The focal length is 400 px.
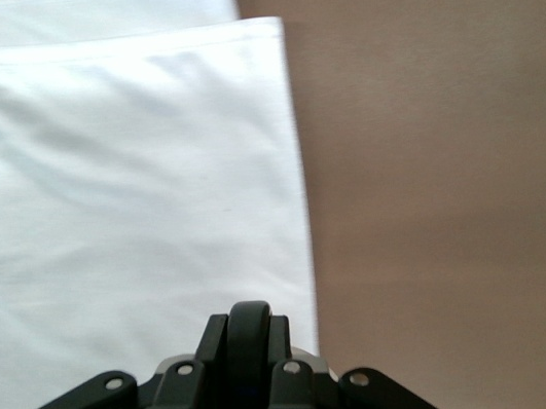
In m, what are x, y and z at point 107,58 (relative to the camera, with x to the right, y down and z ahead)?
(-0.096, -0.085, 0.226)

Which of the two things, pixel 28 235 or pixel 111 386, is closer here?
pixel 111 386

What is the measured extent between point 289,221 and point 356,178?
0.049 meters

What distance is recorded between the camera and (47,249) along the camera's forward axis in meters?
0.259

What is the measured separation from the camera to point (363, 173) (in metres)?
0.245

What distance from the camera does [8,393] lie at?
289 millimetres

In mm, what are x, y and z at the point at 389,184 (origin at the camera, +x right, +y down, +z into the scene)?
(72, -13, 246)

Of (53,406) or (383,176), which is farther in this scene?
(383,176)

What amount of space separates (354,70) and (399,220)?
0.097 metres

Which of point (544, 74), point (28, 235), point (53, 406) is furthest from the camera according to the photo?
point (28, 235)

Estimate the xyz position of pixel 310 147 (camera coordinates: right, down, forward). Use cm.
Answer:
(2.3, -3.5, 24.1)

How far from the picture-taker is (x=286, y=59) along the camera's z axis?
228mm

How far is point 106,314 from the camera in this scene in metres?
0.271

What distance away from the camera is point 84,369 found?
28.3cm

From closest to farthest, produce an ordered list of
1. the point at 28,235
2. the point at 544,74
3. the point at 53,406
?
the point at 53,406, the point at 544,74, the point at 28,235

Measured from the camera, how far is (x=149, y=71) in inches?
8.97

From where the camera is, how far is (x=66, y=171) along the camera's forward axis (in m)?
0.245

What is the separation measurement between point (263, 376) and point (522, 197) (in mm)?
209

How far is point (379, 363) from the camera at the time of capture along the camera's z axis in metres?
0.280

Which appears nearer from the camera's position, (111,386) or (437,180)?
(111,386)

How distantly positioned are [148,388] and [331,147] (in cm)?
16.8

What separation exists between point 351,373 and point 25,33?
24.6 centimetres

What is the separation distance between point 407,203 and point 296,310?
10.1 cm
